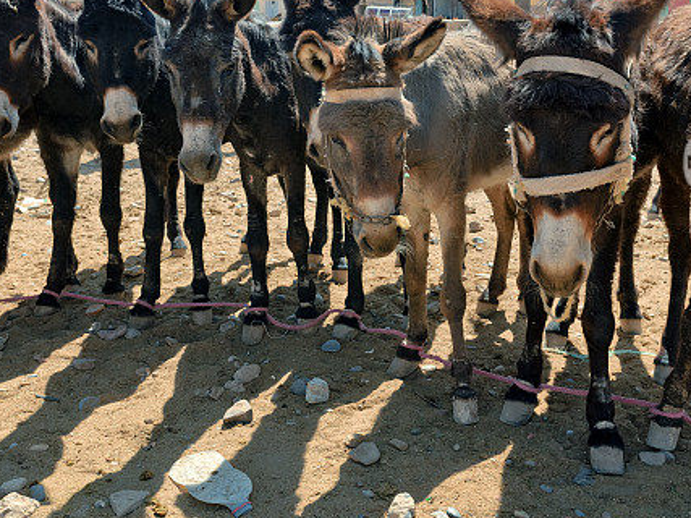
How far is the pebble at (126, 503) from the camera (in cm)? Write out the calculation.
Edge pixels: (109, 506), (148, 494)
Actual size ≈ 21.0 cm
Size in pixels = √((148 - 109)² + (506 - 494)²) = 41 px
Focal length ≈ 660 px
Depth = focal length × actual size / size in pixels = 660 × 21.0 / 41 = 338.0 cm
